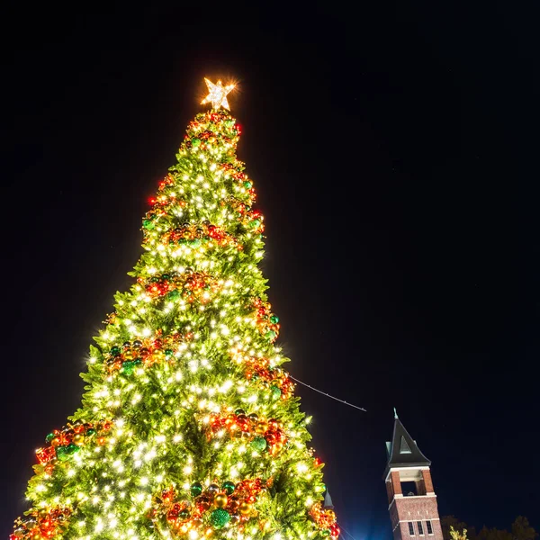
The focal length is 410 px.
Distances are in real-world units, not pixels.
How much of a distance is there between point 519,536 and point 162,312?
51288 mm

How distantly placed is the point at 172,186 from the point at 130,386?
333 centimetres

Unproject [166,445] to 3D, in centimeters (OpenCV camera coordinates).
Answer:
(-104, 178, 419)

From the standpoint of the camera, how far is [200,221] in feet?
19.7

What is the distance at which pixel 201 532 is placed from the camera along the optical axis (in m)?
3.58

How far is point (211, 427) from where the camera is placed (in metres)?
4.21

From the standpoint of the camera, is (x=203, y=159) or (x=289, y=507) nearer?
(x=289, y=507)

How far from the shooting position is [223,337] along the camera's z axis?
5090 millimetres

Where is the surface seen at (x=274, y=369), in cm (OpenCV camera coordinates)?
(6, 125, 520)

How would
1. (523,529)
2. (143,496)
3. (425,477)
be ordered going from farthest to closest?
(523,529), (425,477), (143,496)

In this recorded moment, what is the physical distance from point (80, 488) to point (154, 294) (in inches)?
83.0

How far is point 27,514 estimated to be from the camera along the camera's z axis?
12.4 ft

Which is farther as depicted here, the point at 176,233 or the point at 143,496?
the point at 176,233

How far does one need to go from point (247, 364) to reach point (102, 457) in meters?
1.77

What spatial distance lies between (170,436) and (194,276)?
181cm

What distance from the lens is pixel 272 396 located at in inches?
195

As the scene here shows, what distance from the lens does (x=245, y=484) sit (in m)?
3.86

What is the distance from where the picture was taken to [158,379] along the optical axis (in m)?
4.61

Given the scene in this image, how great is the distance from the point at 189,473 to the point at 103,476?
0.83 m

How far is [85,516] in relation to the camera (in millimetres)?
3812

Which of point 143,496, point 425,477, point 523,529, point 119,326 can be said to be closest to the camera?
point 143,496

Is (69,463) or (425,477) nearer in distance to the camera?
(69,463)

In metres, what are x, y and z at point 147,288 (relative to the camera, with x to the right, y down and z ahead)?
(-1.49, 0.22, 5.03)
